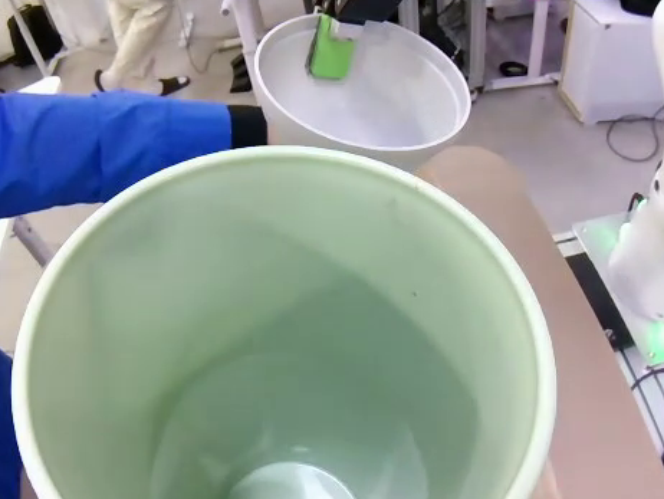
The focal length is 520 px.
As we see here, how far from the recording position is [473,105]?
2.104 metres

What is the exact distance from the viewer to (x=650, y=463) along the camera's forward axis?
14.36 inches

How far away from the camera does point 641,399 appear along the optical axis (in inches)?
21.30

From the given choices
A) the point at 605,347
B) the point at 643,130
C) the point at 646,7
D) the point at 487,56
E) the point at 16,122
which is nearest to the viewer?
the point at 16,122

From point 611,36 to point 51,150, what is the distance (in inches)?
75.27

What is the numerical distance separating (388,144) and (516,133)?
186.5 centimetres

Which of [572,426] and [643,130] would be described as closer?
[572,426]

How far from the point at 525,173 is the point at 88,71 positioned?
2472 millimetres

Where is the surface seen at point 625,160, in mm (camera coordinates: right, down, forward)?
(1156, -373, 1824)

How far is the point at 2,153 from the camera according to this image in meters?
0.365

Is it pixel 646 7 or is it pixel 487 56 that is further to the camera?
pixel 487 56

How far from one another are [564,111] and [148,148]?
205.6 cm

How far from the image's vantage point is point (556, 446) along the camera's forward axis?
1.283 feet

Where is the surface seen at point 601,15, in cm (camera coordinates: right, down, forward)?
(98.9, -89.0, 163.0)

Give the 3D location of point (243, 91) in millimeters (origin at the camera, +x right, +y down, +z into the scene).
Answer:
(-409, -740, 2338)

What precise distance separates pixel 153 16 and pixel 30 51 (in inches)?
55.57

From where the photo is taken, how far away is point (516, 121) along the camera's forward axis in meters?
2.013

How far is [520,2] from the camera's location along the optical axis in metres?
2.506

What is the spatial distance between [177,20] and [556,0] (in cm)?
225.0

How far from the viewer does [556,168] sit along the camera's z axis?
182.2 centimetres

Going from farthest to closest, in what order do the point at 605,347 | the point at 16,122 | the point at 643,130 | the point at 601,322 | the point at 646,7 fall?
the point at 643,130
the point at 646,7
the point at 601,322
the point at 605,347
the point at 16,122

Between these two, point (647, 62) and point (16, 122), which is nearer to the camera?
point (16, 122)

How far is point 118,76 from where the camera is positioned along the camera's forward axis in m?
2.222
